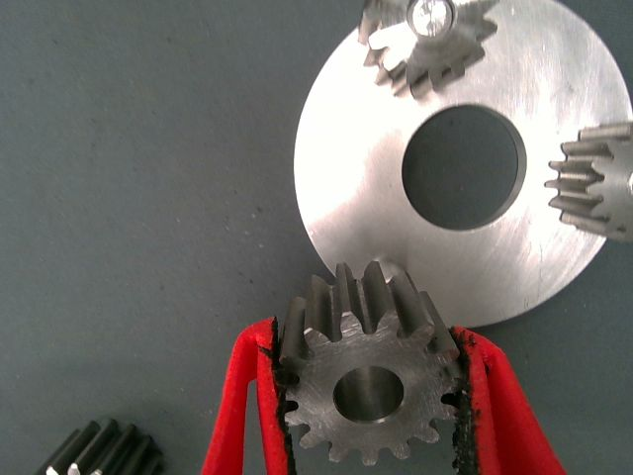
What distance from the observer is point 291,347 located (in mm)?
81

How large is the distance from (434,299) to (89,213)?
6.19 inches

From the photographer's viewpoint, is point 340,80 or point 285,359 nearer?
point 285,359

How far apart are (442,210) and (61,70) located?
0.169 m

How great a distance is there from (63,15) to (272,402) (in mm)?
174

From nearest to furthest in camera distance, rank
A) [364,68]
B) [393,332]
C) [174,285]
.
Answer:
[393,332], [364,68], [174,285]

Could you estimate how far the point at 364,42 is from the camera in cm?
14.1

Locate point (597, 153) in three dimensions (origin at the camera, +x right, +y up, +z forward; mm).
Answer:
(98, 31, 136)

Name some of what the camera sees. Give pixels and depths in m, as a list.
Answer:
- round silver metal plate (366, 198): 0.161 m
- small silver-grey steel spur gear (368, 380): 0.088 m

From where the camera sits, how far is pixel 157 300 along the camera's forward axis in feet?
0.585

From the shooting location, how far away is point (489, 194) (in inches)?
6.54

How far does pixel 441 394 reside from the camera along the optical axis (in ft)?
0.269

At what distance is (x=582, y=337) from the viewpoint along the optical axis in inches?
7.14

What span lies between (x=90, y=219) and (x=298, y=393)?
0.453 feet

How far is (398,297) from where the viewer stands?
3.59 inches

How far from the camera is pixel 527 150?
157 millimetres

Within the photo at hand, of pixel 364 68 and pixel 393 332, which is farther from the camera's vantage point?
pixel 364 68

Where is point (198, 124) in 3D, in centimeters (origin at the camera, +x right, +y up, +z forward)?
(-5.2, 4.9, 16.1)
